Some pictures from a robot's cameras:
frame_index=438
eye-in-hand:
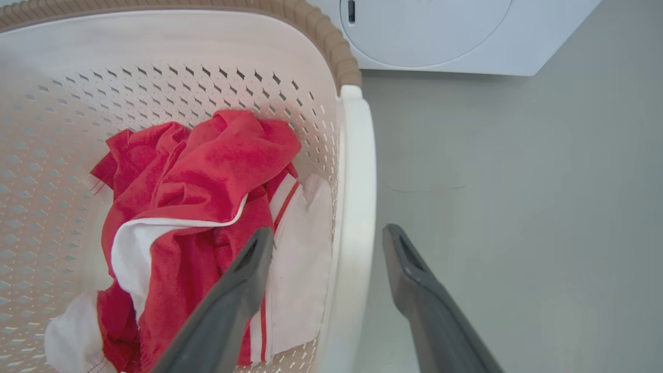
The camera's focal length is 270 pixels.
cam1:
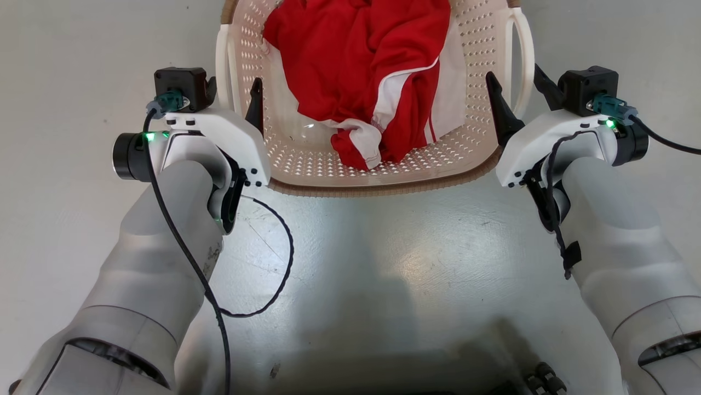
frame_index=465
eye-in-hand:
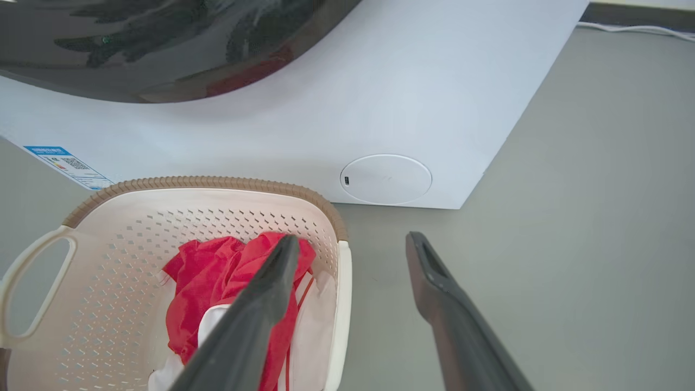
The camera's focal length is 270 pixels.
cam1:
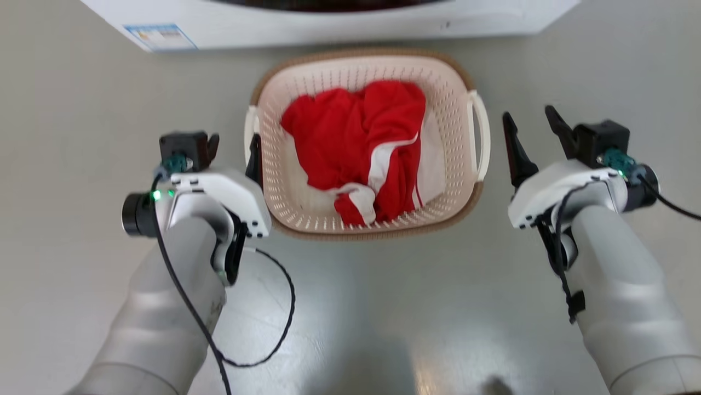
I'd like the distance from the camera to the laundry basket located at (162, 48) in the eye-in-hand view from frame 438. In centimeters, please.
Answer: 14.3
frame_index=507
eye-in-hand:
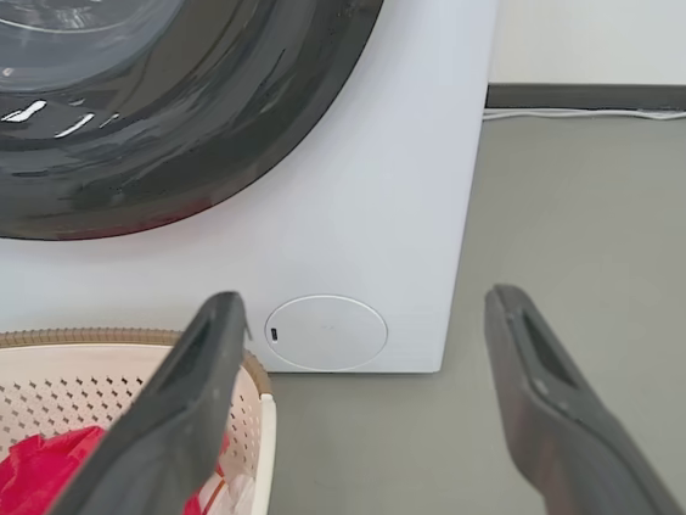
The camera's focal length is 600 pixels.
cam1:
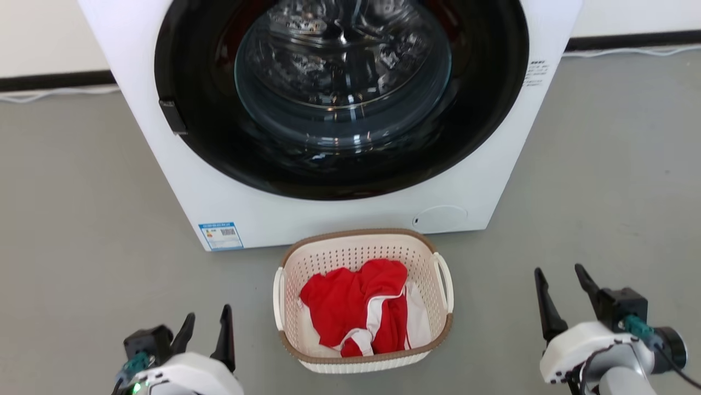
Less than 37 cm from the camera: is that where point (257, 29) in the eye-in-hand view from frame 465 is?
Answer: Yep
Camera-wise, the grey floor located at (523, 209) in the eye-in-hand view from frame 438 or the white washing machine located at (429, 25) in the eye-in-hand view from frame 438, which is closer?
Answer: white washing machine
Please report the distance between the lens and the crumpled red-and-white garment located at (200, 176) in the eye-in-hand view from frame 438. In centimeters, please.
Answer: 15.2
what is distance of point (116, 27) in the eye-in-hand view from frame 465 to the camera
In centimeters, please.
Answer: 16.3
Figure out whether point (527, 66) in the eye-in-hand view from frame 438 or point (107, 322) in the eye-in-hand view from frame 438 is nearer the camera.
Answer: point (107, 322) in the eye-in-hand view from frame 438
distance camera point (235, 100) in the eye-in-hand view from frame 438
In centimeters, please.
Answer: 17.2
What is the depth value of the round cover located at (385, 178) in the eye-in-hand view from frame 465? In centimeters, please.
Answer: 29.6
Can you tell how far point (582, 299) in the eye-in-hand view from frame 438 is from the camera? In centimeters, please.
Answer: 19.5
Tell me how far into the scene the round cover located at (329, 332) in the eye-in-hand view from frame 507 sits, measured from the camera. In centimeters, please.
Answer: 50.8
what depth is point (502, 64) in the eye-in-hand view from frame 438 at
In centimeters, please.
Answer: 19.8
